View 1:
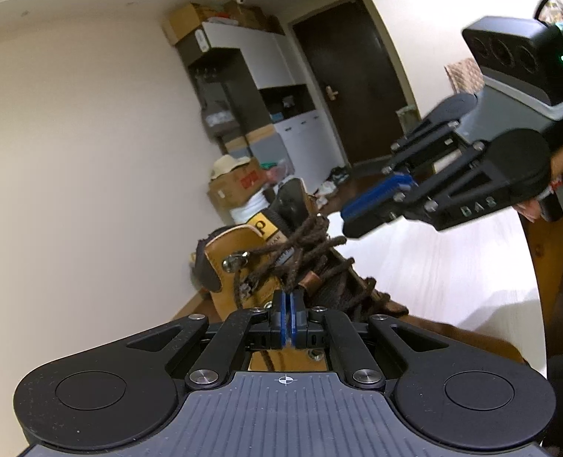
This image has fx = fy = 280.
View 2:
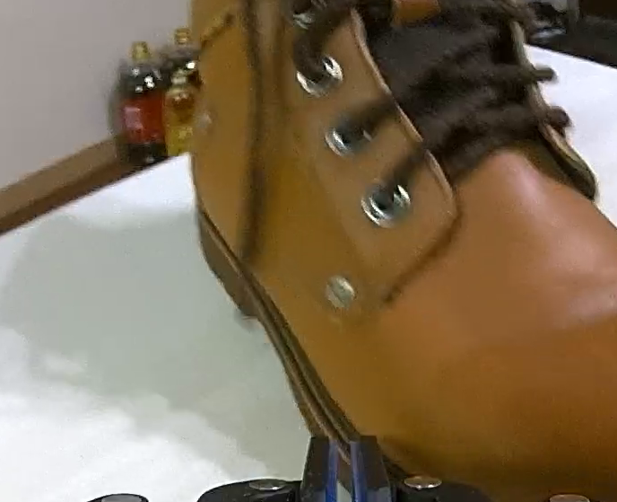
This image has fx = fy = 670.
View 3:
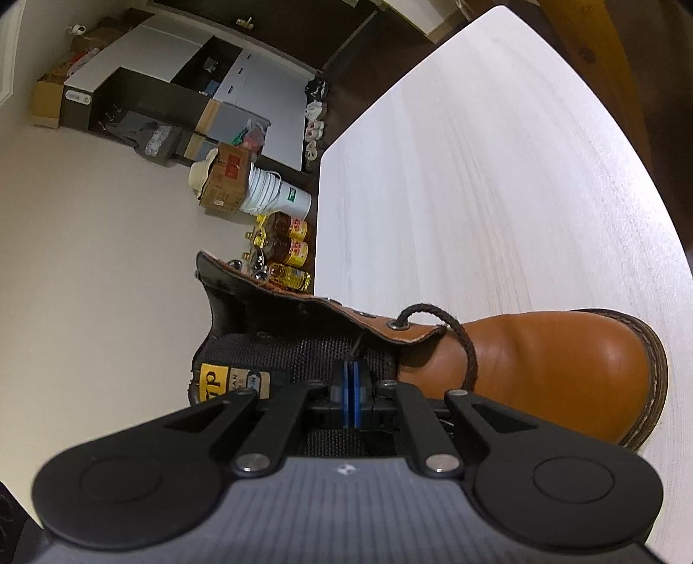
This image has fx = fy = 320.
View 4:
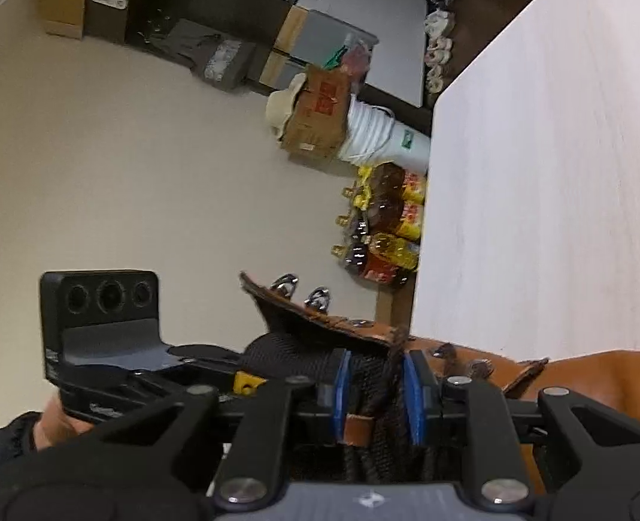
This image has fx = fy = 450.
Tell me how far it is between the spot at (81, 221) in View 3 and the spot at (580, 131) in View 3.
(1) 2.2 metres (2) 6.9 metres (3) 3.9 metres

1

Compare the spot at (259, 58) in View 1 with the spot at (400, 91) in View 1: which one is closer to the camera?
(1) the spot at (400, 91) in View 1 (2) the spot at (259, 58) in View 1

2

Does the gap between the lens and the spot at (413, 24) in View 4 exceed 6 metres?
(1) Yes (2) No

2

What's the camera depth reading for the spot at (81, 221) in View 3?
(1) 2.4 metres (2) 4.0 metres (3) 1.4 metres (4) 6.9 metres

3

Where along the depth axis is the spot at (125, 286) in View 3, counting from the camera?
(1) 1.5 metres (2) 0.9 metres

1

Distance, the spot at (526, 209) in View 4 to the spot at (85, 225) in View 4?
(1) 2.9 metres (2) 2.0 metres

2

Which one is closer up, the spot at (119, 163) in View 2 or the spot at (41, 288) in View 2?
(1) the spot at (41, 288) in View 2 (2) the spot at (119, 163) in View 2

1

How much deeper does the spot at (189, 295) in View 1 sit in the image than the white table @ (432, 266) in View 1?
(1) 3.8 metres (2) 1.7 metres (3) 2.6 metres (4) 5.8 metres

2

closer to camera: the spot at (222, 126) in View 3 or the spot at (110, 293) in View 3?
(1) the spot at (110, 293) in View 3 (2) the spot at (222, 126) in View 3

1

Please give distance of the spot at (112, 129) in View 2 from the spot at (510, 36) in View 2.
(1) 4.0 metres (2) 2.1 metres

2

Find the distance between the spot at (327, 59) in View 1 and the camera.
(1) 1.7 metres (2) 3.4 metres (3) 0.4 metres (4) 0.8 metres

2

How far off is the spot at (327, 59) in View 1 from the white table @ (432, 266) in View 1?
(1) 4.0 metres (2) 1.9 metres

1

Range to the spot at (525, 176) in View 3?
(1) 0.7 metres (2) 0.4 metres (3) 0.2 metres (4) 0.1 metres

3

